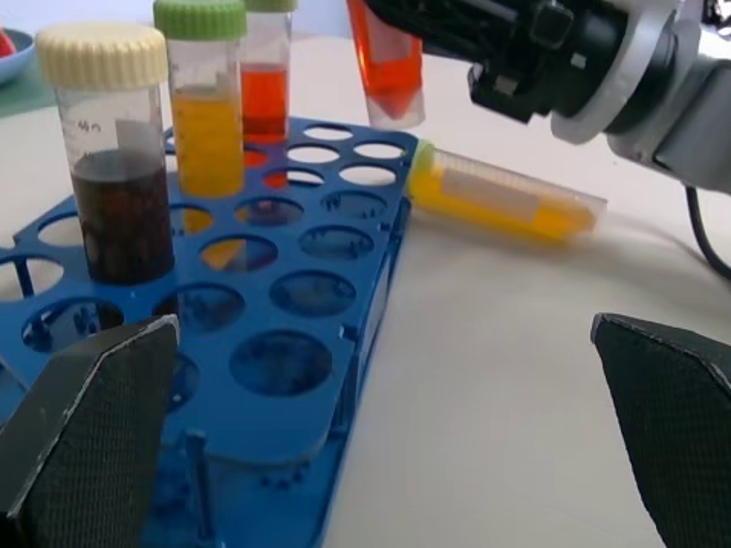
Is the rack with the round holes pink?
No, the rack is blue.
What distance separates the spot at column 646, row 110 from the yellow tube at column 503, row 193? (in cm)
roughly 9.0 centimetres
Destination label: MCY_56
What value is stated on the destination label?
The destination label states MCY_56.
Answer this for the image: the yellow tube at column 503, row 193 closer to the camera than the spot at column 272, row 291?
Nope.
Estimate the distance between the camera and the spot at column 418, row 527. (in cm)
17.7 centimetres or so.
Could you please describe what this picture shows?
A blue rack holding capped tubes of coloured liquid stands on a pale surface, with another tube lying beside it, a further tube held up by a robotic arm, and dark gripper fingers at the edges.
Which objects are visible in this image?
Tubes of liquid, a rack, a robotic arm, gripper fingers and part of a bowl.
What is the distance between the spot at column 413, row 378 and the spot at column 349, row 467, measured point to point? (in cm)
Around 5.1 centimetres.
